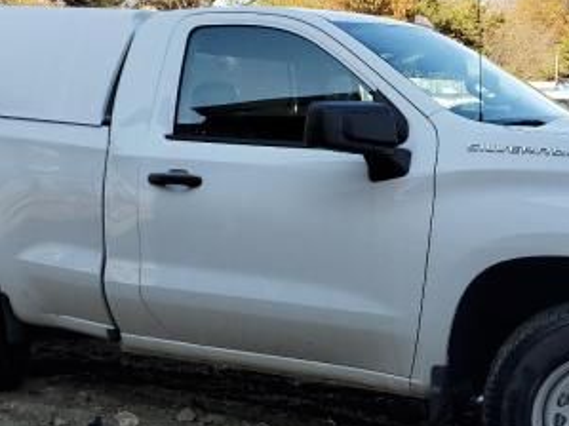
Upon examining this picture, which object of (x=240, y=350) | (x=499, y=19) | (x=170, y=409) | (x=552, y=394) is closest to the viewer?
(x=552, y=394)

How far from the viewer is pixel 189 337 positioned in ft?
15.1

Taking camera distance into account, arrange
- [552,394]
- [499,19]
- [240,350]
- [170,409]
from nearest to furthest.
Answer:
[552,394]
[240,350]
[170,409]
[499,19]

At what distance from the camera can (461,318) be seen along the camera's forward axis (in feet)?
12.8

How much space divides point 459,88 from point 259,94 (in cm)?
88

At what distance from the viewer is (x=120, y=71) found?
4770mm

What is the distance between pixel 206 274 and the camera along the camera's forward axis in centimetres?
442

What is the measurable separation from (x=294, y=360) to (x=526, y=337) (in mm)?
1059

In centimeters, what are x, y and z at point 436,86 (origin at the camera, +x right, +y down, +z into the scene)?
(64, -53, 419)

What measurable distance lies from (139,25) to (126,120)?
515 mm

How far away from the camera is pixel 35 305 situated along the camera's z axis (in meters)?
5.04

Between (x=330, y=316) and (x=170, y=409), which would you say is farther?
(x=170, y=409)

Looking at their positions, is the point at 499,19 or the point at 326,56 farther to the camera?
the point at 499,19

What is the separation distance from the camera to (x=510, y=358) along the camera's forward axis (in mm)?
3795

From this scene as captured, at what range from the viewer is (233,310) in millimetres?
4366

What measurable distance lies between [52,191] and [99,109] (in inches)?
17.9

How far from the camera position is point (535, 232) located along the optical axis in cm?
364

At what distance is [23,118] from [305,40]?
1.53 metres

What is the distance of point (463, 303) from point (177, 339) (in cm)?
145

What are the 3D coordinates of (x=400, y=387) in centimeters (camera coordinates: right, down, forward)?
(48, 72, 406)

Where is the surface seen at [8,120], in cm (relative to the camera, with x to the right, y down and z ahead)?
(-136, -45, 501)

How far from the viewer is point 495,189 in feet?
12.3
